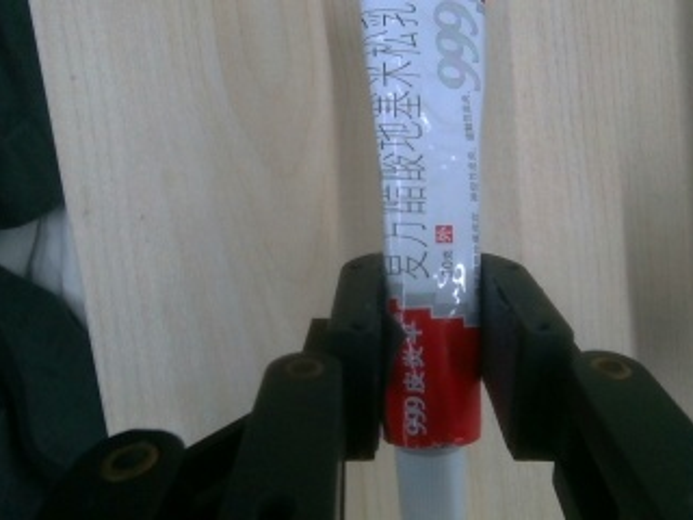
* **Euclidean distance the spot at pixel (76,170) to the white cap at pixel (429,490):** 12 cm
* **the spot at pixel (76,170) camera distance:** 14 cm
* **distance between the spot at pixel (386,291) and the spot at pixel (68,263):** 18 cm
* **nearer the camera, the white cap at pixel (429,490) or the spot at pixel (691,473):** the spot at pixel (691,473)
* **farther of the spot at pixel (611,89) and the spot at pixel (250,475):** the spot at pixel (611,89)
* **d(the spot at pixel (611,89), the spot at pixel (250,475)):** 14 cm
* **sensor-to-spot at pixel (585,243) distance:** 13 cm
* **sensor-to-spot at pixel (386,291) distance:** 9 cm
